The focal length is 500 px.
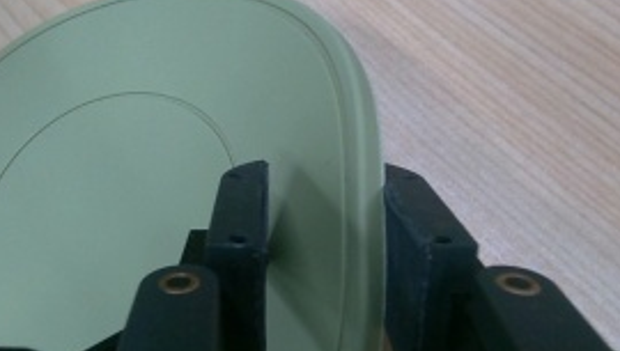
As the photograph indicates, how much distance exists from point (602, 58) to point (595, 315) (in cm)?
6.8

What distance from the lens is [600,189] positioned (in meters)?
0.13

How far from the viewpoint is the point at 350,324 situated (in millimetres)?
89

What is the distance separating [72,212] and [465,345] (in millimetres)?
100

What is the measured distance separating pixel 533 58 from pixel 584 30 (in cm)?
1.6

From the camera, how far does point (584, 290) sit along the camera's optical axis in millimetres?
122

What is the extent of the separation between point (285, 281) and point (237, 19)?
73mm

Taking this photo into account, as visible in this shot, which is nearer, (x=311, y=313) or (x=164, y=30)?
(x=311, y=313)

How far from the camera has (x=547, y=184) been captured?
131 millimetres

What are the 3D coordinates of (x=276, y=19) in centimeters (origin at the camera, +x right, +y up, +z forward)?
(-0.9, 3.9, 12.5)

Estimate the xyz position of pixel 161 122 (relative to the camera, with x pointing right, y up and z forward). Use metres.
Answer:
(-0.039, 0.014, 0.128)

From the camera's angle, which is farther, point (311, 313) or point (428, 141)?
point (428, 141)

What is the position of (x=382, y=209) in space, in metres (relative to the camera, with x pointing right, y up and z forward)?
(0.013, -0.006, 0.095)

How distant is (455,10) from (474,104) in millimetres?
31

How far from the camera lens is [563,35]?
5.63 inches

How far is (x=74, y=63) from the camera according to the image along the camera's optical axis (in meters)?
0.15

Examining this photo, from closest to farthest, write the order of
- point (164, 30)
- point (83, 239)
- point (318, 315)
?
point (318, 315) < point (83, 239) < point (164, 30)

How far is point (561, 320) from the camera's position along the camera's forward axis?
2.50 inches

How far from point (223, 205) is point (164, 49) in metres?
0.07

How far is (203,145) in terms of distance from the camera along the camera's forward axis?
120 mm

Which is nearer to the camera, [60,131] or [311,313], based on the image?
[311,313]

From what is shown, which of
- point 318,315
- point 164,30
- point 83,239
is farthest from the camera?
point 164,30

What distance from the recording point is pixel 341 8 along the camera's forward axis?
6.24 inches
